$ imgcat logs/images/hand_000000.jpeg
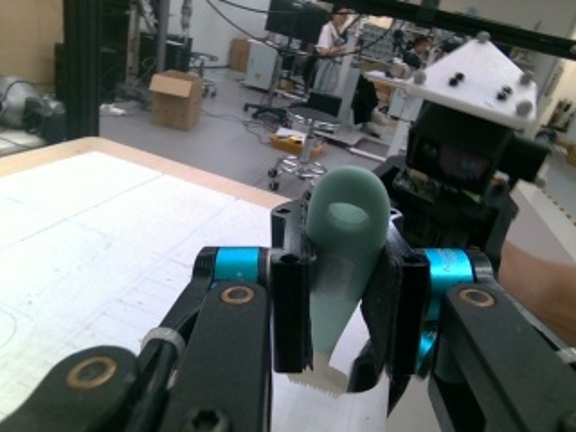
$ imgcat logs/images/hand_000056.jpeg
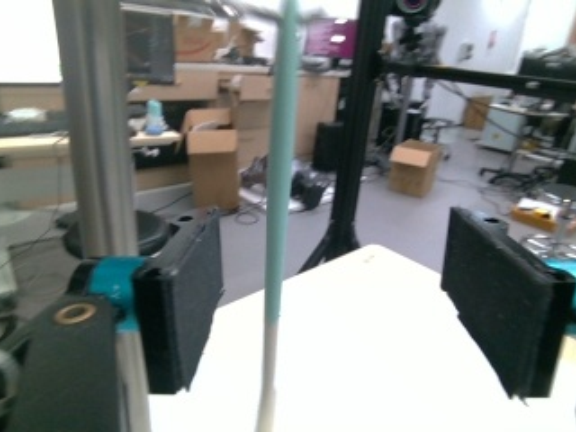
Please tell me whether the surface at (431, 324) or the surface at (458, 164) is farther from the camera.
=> surface at (458, 164)
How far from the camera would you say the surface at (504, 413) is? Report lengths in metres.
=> 0.461
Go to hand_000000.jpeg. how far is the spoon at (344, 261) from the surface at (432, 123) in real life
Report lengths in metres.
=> 0.106
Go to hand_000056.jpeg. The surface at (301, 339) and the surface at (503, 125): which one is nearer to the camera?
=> surface at (301, 339)
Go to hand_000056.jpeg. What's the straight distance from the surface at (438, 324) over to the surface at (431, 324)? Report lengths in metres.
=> 0.012
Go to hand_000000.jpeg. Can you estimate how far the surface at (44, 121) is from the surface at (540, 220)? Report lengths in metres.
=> 3.414
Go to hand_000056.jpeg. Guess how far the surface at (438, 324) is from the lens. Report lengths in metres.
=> 0.607
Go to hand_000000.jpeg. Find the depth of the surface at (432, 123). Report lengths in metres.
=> 0.170
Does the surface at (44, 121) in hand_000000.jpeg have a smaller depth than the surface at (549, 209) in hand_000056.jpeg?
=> Yes
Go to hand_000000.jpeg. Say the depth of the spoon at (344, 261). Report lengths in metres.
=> 0.092
